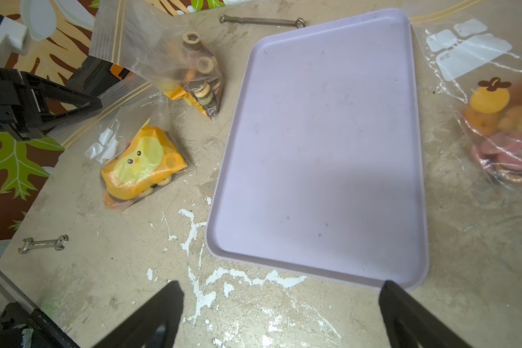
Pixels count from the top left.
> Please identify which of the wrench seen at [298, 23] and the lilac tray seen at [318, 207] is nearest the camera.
lilac tray
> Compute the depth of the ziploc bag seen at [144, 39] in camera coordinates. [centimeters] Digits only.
30.1
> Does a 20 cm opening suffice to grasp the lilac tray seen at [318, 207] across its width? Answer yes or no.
No.
